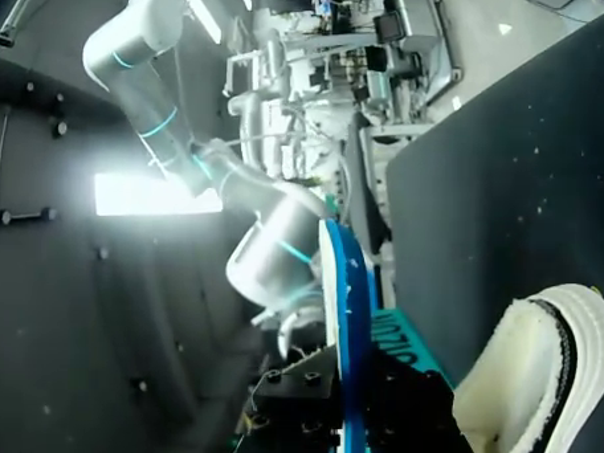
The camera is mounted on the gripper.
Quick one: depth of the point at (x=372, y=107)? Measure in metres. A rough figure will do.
About 3.18 metres from the camera.
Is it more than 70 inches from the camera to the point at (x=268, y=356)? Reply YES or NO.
YES.
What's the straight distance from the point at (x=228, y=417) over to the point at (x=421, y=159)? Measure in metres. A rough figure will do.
4.03 metres or so.
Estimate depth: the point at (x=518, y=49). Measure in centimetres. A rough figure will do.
Approximately 75 centimetres.
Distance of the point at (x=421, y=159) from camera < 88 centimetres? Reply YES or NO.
YES.
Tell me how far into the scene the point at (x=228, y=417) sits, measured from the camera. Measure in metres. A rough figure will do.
Somewhere near 3.12 metres.
